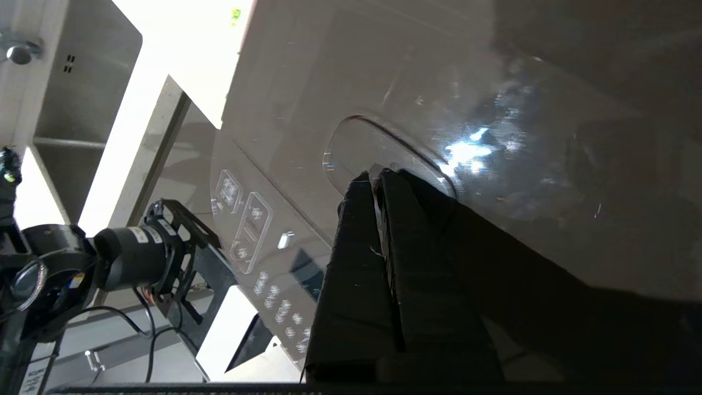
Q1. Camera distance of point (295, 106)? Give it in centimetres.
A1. 17.6 centimetres

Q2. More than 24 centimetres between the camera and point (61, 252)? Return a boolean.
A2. true

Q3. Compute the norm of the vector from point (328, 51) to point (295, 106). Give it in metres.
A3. 0.031 metres

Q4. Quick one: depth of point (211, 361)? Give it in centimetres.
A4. 47.9 centimetres

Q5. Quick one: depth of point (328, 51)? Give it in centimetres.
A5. 16.0 centimetres

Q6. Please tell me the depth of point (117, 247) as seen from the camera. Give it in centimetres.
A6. 47.0 centimetres

